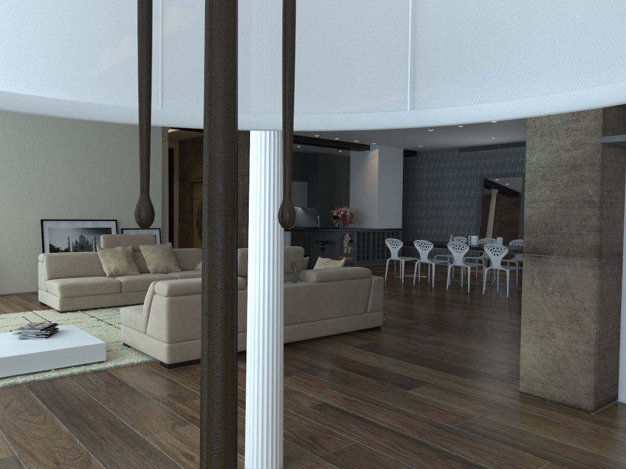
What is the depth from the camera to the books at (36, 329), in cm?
471.4
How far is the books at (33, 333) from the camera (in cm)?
471.5
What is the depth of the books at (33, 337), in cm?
471.6
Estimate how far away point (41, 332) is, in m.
4.712
